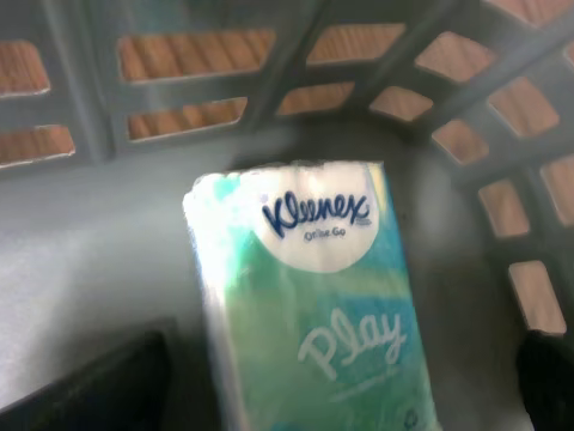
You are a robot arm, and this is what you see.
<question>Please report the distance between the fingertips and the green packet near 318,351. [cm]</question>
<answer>1.0 cm</answer>
